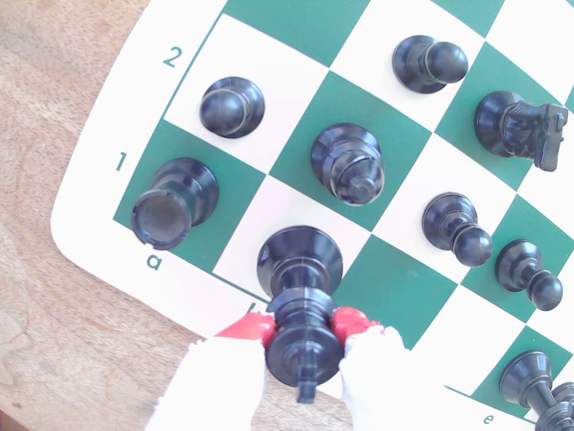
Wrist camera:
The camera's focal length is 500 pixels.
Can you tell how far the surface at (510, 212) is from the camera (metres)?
0.155 metres
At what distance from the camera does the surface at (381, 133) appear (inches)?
5.9 inches
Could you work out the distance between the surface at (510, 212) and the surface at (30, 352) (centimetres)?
19.5 centimetres
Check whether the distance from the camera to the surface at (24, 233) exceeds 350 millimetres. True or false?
false
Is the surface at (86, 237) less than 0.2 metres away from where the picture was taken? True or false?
true
